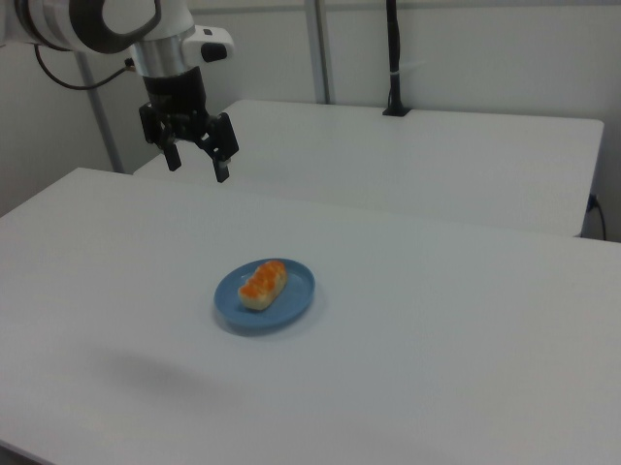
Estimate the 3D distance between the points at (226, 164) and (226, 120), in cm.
6.9
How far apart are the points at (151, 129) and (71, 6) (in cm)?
26.1
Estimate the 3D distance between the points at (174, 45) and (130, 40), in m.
0.07
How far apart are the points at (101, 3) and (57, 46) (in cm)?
10.3
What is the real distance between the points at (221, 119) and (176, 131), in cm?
8.2
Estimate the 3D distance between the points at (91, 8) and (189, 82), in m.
0.17
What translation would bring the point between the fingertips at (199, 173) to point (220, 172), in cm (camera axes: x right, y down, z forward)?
3.7, 0.2, -3.6
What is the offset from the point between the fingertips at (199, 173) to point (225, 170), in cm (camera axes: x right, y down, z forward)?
4.5, -0.2, -3.9
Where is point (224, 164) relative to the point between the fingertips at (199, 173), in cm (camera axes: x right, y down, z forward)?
4.4, -1.0, -4.0
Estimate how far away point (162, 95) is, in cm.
76.6
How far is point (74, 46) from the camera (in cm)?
65.6
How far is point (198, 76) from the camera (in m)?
0.78
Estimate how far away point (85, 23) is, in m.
0.62
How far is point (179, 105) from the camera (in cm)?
77.4
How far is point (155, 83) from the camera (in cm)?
76.1
